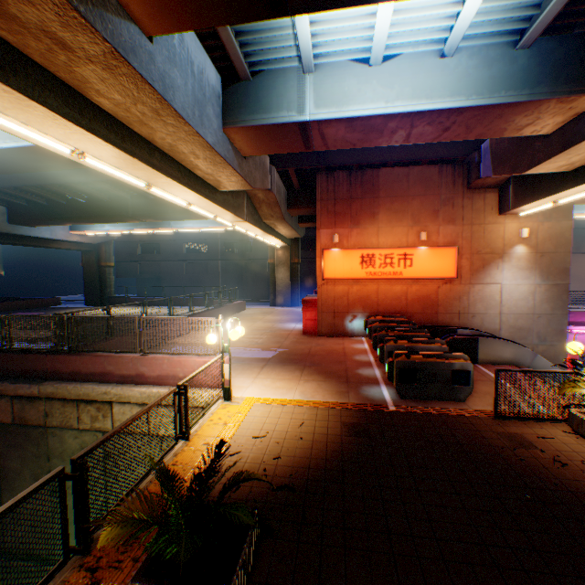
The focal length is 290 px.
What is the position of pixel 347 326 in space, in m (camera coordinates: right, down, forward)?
(3.01, 1.86, 15.91)

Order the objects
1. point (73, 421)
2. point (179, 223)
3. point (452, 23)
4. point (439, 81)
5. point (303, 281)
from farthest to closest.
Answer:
point (303, 281)
point (179, 223)
point (73, 421)
point (439, 81)
point (452, 23)

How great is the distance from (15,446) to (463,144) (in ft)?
72.9

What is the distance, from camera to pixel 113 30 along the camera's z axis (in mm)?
4332

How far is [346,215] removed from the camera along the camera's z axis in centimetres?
1553

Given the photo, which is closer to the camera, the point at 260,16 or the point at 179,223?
the point at 260,16

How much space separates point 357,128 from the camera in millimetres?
8547

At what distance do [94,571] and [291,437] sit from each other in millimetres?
3582

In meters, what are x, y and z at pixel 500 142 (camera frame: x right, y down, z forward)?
(8.18, -5.91, 11.50)

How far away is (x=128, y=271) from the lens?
147 feet

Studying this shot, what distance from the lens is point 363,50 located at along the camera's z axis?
769 centimetres

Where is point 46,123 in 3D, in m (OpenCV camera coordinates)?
(-4.45, -3.05, 5.29)

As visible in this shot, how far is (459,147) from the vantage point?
1458cm

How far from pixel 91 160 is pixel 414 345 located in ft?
33.7

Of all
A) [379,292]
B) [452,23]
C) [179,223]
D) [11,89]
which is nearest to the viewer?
[11,89]

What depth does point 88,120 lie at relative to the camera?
5590 mm

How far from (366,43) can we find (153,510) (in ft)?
33.4

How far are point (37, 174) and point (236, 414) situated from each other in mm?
20973

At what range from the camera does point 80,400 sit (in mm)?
9188

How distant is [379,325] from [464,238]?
6527 mm

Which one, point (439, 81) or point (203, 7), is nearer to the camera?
point (203, 7)

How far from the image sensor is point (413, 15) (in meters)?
6.51

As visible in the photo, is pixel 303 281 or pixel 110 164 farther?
pixel 303 281
